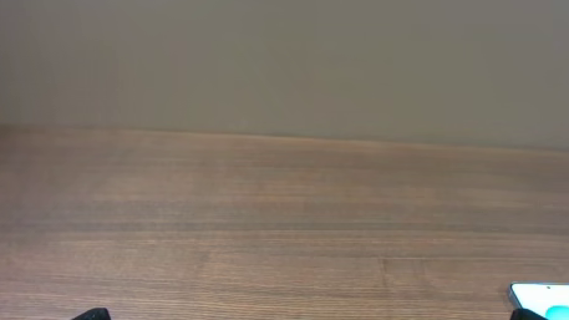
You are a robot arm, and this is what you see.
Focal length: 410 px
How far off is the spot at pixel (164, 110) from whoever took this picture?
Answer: The spot at pixel (164, 110) lies at roughly 64.1 centimeters from the camera.
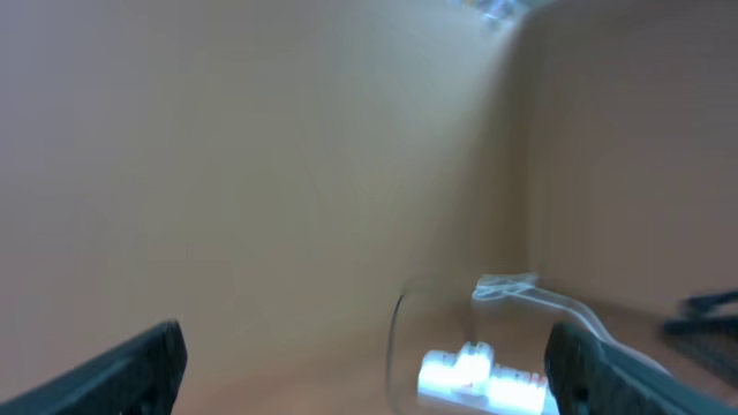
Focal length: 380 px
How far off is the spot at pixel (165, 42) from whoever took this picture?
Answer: The spot at pixel (165, 42) lies at roughly 55.2 centimeters from the camera.
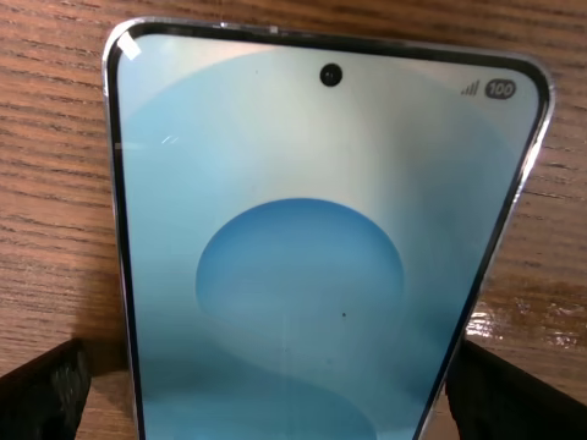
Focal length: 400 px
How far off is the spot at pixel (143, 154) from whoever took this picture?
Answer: The spot at pixel (143, 154) lies at roughly 6.5 centimeters from the camera.
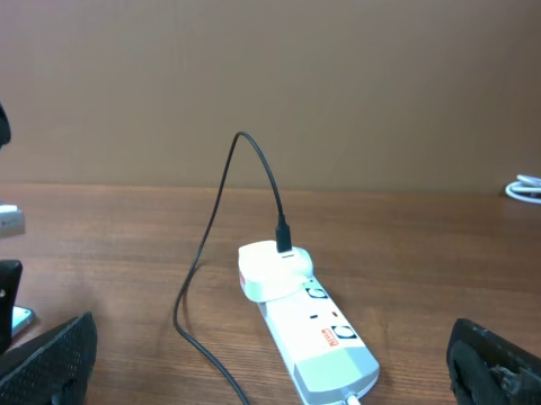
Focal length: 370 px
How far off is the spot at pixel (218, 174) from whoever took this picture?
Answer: The spot at pixel (218, 174) lies at roughly 65.6 centimeters from the camera.
